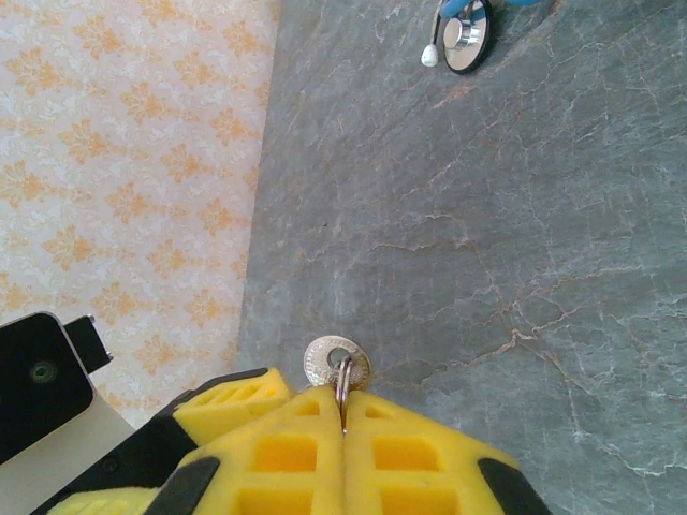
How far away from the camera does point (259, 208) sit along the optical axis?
1.899 feet

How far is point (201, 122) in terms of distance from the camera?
2.067 ft

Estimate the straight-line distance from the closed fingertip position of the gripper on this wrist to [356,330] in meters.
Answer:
0.255

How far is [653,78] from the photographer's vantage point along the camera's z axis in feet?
0.588

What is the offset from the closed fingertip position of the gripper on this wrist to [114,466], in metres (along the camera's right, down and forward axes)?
(-0.084, 0.041, 0.055)

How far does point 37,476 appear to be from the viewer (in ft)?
0.466

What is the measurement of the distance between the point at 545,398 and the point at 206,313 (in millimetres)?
543

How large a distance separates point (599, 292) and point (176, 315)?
575mm

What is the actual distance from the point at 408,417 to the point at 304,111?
45.9cm

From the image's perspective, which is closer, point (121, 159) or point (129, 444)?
point (129, 444)

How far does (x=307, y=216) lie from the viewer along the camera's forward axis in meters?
0.450

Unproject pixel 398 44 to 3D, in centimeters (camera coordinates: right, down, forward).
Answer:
(4.2, -17.2, 34.3)

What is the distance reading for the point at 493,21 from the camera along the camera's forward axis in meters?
0.258

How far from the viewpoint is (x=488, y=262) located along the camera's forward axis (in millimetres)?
242

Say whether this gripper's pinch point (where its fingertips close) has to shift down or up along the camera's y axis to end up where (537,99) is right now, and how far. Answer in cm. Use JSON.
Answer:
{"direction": "up", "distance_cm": 11.9}

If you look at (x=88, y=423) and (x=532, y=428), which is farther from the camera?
(x=532, y=428)

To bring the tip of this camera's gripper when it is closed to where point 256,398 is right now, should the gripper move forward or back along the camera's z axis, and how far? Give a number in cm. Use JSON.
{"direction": "forward", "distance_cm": 4.3}

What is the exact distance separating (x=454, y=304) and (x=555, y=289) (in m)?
0.067

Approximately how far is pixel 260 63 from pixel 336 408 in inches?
27.36

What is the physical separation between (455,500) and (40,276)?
24.68 inches

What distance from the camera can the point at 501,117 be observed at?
0.806ft

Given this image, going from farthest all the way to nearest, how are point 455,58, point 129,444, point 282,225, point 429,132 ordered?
point 282,225, point 429,132, point 455,58, point 129,444

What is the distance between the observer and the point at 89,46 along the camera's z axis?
0.550m

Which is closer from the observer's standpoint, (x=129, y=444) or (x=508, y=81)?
(x=129, y=444)

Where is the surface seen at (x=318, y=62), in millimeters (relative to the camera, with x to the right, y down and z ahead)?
(-33, -216, 471)

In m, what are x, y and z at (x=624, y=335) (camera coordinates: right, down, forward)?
(0.118, 0.035, 0.178)

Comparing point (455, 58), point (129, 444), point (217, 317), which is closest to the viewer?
point (129, 444)
